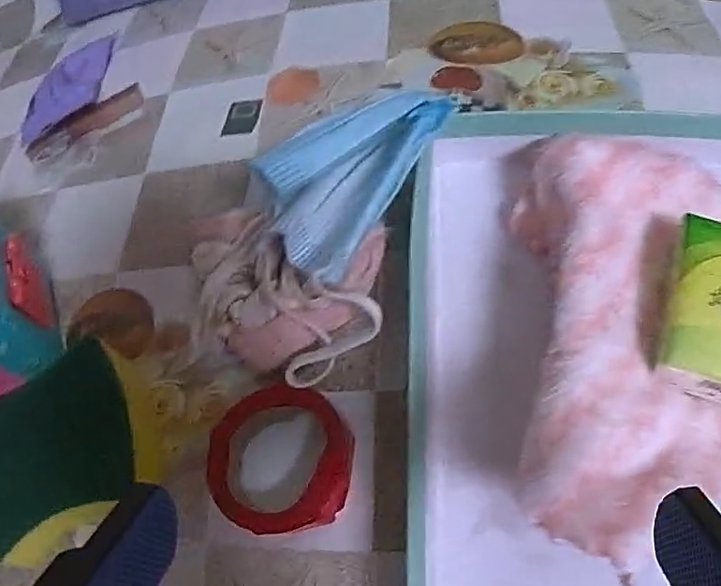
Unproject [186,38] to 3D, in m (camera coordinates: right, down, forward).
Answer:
(-0.119, -0.171, 0.350)

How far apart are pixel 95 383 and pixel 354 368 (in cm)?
10.6

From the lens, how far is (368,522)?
0.20 metres

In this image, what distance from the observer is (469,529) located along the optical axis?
0.19 metres

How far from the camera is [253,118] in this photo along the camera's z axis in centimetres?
29.9

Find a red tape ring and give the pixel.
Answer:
(278, 458)

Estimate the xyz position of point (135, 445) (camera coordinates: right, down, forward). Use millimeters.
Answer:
(-86, 56, 201)

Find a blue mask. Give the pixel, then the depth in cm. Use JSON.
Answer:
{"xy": [348, 185], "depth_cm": 20.2}

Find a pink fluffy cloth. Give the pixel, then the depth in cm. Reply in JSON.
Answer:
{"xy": [616, 335], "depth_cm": 17.4}

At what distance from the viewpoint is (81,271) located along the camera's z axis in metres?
0.28

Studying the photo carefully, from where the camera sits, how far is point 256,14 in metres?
0.35

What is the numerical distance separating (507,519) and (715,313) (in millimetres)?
103

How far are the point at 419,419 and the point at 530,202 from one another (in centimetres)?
10.1

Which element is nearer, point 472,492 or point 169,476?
point 472,492

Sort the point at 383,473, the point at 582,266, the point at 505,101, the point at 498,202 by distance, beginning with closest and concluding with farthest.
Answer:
the point at 582,266 < the point at 383,473 < the point at 498,202 < the point at 505,101

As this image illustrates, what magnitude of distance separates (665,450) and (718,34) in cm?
26.4

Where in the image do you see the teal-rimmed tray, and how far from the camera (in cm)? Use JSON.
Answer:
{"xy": [418, 408], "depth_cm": 18.7}

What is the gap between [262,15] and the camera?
0.34 m

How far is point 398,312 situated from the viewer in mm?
232

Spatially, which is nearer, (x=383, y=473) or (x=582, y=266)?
(x=582, y=266)

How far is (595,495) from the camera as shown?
148 millimetres
